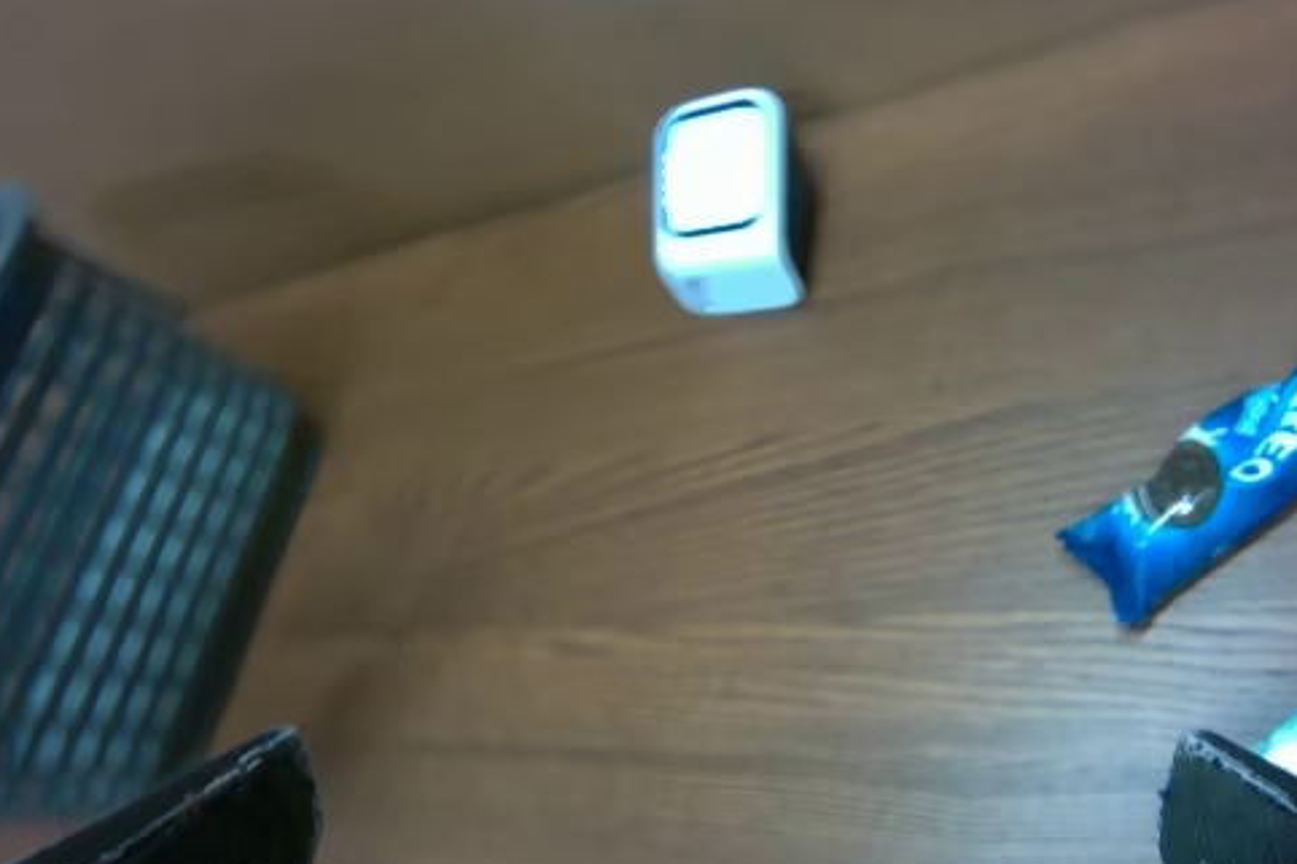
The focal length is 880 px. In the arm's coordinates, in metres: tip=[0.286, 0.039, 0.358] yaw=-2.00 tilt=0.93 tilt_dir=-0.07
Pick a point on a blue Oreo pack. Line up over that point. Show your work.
Blue Oreo pack: pixel (1247, 461)
Where the gripper would land: (1081, 834)
Error right in the picture ≈ 0.096 m
Error up in the picture ≈ 0.155 m
Picture right, in the arm's axes = (cos(yaw), sin(yaw)) = (cos(-2.00), sin(-2.00)) = (-0.416, -0.909)
Picture up, in the arm's axes = (-sin(yaw), cos(yaw)) = (0.909, -0.416)
Move = error right × picture right + error up × picture up = 0.096 × (-0.416, -0.909) + 0.155 × (0.909, -0.416) = (0.101, -0.152) m
Goal = tip + move = (0.286, 0.039) + (0.101, -0.152) = (0.387, -0.113) m
Length of the move = √(0.101² + (-0.152)²) = 0.182 m
Lined up already (within 0.02 m)? 0.182 ≥ 0.02, so no
